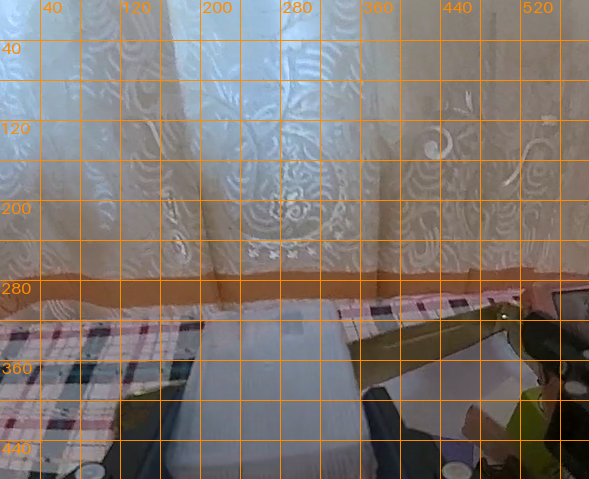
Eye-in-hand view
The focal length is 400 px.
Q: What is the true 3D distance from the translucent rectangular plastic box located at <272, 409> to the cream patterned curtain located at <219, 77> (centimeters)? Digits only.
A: 25.1
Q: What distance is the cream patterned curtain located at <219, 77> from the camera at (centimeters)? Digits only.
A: 27.9
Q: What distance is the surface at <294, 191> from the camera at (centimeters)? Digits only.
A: 32.0
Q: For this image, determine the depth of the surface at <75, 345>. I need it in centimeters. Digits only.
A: 29.5
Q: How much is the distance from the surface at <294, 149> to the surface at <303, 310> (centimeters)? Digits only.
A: 18.7
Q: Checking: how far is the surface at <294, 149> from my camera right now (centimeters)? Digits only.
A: 30.3
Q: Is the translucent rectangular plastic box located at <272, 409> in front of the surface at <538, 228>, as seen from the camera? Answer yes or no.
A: Yes.
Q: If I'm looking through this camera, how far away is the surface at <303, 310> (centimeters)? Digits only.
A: 14.3
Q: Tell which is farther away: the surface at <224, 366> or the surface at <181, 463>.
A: surface at <224, 366>
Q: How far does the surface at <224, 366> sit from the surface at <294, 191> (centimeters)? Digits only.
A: 21.8
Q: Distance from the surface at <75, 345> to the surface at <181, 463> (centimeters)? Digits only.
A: 26.8
